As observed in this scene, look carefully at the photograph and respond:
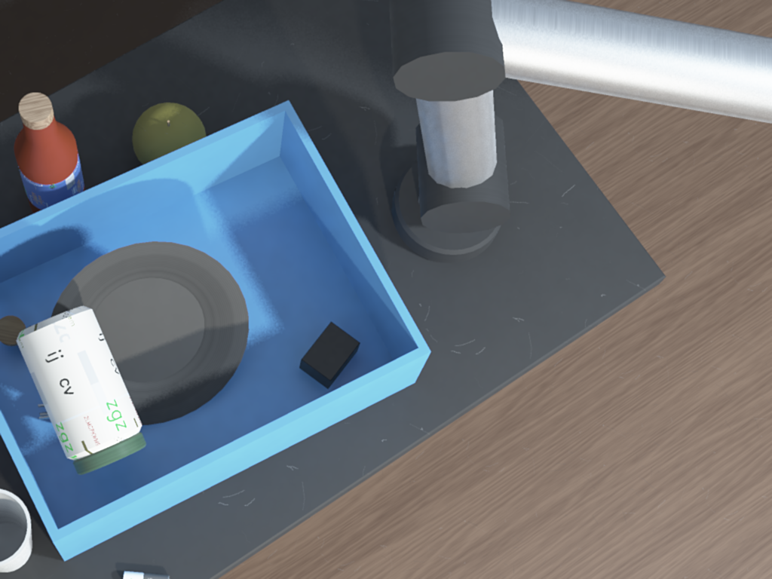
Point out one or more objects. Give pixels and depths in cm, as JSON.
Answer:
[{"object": "block", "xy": [329, 355], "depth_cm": 154.9}, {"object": "cylinder", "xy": [10, 329], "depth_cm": 151.7}]

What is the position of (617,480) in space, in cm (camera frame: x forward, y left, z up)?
(250.0, -38.5, -31.7)

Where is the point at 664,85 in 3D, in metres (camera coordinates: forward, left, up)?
(1.243, -0.230, 0.168)

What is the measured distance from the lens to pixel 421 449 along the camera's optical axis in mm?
2478

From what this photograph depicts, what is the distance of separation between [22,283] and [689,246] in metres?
1.412

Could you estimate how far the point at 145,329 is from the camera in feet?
4.932

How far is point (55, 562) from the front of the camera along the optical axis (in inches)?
58.63

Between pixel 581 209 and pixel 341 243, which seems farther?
pixel 581 209

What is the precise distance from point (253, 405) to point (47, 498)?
0.227 metres

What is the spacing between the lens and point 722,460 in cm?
253.2

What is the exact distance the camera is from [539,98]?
2705mm

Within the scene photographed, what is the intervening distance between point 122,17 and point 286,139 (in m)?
0.576

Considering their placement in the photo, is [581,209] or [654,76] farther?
[581,209]

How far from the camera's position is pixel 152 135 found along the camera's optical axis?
5.149 feet

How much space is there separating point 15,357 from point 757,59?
0.793 m

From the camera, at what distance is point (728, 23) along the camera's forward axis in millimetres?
2798

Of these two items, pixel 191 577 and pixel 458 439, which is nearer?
pixel 191 577

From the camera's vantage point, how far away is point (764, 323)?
2618 millimetres
